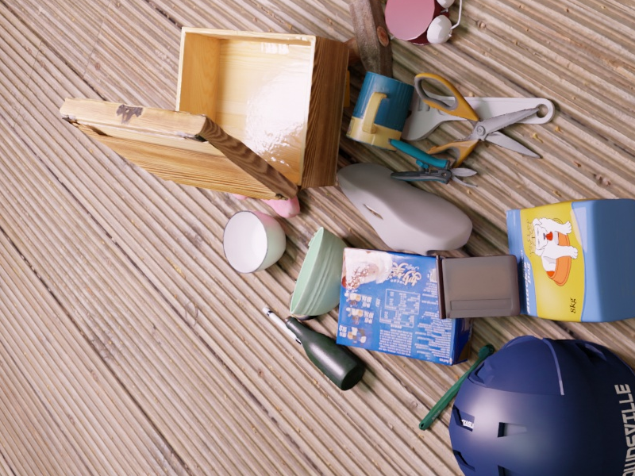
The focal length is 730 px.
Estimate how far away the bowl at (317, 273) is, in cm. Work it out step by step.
Edge pixels: (329, 231), (302, 319)
True span ≈ 15.2 cm
Span in pixels = √((329 - 302)² + (319 - 231)²) = 92 px
Distance = focal length · true span / span in pixels = 730 · 15.2 / 92 = 120.6 cm
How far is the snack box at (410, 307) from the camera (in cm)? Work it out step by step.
Edge pixels: (337, 321), (470, 321)
True span ≈ 20.5 cm
Span in pixels = 470 - 337 = 133 px
Distance = focal length · true span / span in pixels = 730 · 20.5 / 133 = 112.5 cm
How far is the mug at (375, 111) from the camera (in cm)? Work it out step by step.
Edge pixels: (391, 77), (371, 145)
True span ≈ 10.8 cm
Span in pixels = √((391 - 371)² + (145 - 77)²) = 71 px
Distance = focal length · true span / span in pixels = 730 · 10.8 / 71 = 111.0 cm
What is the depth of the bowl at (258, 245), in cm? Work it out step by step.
Edge pixels: (250, 210), (250, 273)
True span ≈ 11.4 cm
Span in pixels = 273 - 210 = 63 px
Distance = focal length · true span / span in pixels = 730 · 11.4 / 63 = 132.1 cm
